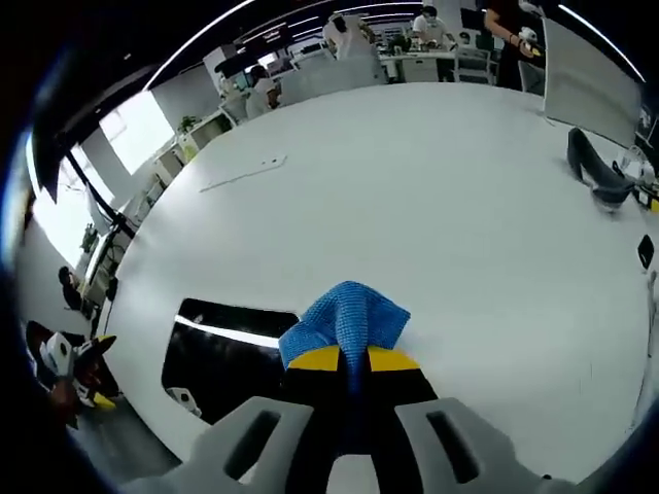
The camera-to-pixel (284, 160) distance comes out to 449mm.
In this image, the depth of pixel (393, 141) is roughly 382mm.
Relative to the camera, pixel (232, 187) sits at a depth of 448mm.
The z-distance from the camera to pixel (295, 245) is 279mm.
